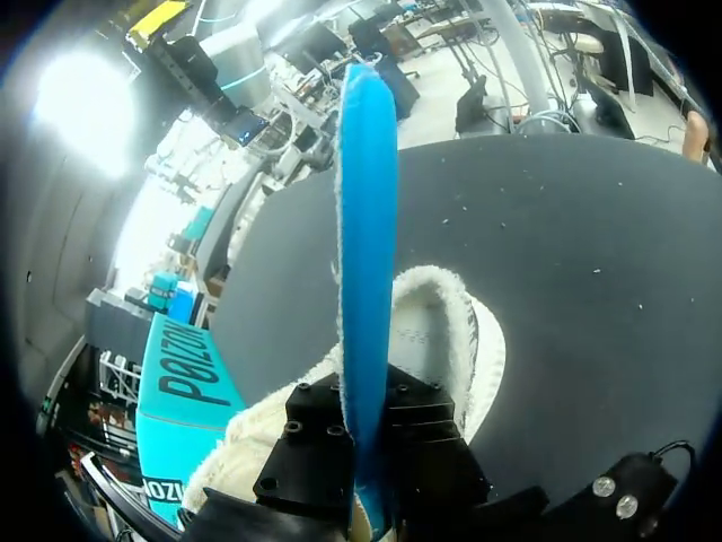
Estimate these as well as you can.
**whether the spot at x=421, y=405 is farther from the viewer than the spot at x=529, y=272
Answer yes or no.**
No.

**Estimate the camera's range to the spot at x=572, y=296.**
Approximately 10.0cm.

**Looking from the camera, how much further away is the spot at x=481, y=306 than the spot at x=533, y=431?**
Approximately 4.9cm.

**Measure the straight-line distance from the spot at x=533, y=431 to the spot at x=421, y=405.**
Approximately 8.2cm.

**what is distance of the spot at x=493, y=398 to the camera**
Approximately 10.8cm.

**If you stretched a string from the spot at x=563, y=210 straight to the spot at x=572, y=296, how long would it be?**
Approximately 6.1cm.

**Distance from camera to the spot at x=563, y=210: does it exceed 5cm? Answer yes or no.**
Yes.

